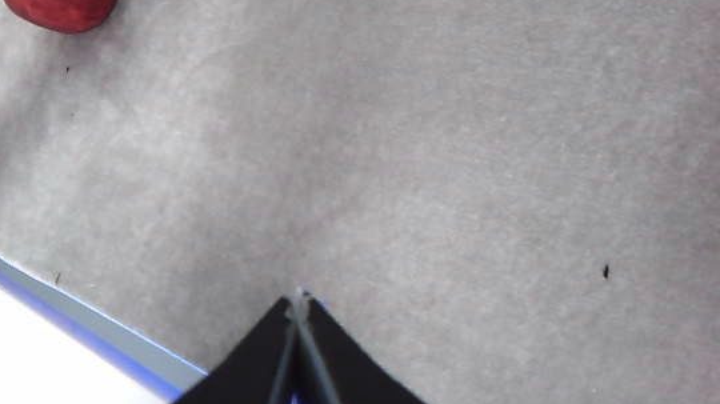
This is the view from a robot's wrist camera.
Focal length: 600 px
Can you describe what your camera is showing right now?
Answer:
I see a mostly bare, mottled grey surface with a few tiny dark specks, part of a red object at the top left, a blue-edged border with a bright white area at the bottom left, and dark gripper parts at the bottom.
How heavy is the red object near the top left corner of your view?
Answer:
I can't tell its weight from the picture.
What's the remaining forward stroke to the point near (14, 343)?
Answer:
26.0 cm
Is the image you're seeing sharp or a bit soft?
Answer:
A bit soft and grainy.
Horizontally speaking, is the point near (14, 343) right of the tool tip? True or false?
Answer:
false
